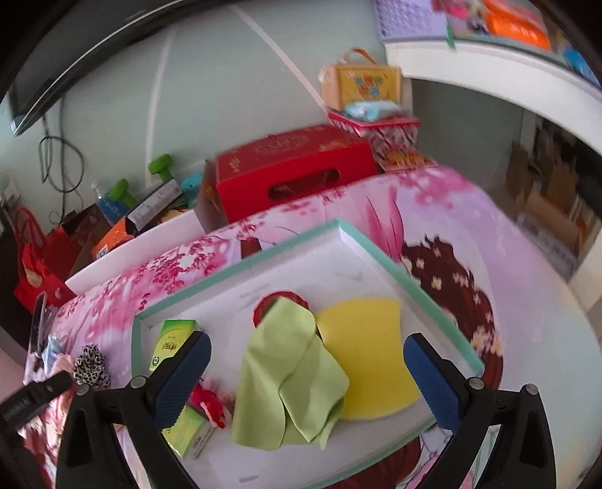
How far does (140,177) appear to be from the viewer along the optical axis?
53.4 cm

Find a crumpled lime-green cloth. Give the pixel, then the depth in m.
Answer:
[294, 376], 0.163 m

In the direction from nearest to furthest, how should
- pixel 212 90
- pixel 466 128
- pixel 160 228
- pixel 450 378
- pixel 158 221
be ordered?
pixel 450 378 → pixel 160 228 → pixel 158 221 → pixel 212 90 → pixel 466 128

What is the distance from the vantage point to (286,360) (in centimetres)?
17.4

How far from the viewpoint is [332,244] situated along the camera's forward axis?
291 mm

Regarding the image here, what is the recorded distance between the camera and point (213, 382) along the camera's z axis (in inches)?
7.61

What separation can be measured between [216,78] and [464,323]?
72.4 cm

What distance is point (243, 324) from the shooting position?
0.768ft

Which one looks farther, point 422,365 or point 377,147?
point 377,147

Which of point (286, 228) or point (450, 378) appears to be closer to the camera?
point (450, 378)

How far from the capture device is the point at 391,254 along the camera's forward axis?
0.26 metres

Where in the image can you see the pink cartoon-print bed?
(527, 301)

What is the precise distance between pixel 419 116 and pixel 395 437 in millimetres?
948

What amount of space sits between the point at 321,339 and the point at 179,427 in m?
0.15

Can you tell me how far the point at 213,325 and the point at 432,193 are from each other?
374 mm

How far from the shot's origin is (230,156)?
50.9cm

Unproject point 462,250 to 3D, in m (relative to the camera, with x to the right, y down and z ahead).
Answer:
(0.196, -0.019, 0.240)

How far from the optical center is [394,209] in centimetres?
31.3

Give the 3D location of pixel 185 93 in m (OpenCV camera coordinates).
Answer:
(-0.322, -0.463, 0.430)
